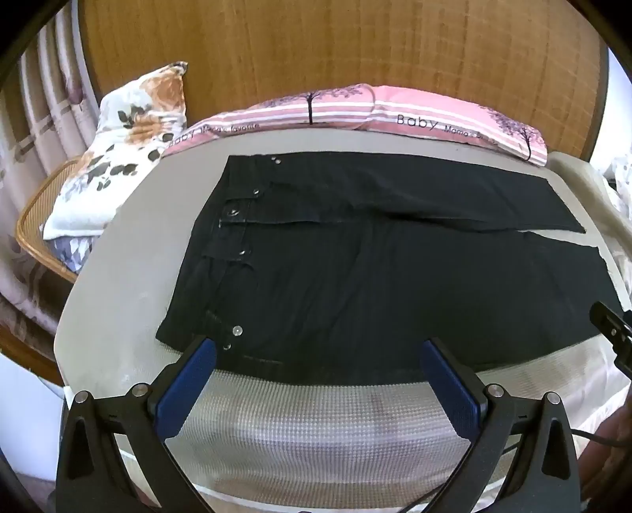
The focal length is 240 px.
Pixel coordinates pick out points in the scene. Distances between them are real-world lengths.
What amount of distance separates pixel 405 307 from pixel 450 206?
189 millimetres

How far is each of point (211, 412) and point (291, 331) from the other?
10.6 centimetres

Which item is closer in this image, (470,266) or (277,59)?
(470,266)

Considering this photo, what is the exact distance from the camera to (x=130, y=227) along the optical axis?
1.168 ft

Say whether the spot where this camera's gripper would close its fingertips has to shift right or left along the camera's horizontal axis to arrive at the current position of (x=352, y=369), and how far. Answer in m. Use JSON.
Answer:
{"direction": "right", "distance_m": 0.030}

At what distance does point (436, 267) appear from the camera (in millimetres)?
243

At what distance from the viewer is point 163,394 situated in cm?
6.3

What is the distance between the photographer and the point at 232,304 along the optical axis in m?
0.227

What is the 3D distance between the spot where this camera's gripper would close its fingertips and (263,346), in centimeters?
9.3

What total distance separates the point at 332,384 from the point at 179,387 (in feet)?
0.454

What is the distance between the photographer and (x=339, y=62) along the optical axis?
48.4cm

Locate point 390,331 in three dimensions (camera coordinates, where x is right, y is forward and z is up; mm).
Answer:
(65, 206, -57)

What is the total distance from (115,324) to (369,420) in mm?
324

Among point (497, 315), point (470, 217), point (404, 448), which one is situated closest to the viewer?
point (404, 448)

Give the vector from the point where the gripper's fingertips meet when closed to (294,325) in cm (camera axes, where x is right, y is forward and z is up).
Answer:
(-2.0, 8.2, -1.7)

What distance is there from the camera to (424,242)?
0.859 ft

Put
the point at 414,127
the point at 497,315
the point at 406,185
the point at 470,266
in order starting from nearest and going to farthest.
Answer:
the point at 497,315 → the point at 470,266 → the point at 406,185 → the point at 414,127

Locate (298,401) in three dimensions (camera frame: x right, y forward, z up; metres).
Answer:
(-0.016, 0.177, -0.109)

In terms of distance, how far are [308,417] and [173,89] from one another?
2.820ft

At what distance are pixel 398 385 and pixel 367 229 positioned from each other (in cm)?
16.6

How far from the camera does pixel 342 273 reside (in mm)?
239

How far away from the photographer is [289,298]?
0.747 ft

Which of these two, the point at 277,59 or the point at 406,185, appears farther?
the point at 277,59

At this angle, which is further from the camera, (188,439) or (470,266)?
(470,266)

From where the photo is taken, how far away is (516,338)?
188mm

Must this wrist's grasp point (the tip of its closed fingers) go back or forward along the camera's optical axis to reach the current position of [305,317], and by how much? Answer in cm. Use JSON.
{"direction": "forward", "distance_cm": 8.6}

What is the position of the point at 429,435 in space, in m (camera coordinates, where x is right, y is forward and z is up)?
(0.091, 0.147, -0.136)
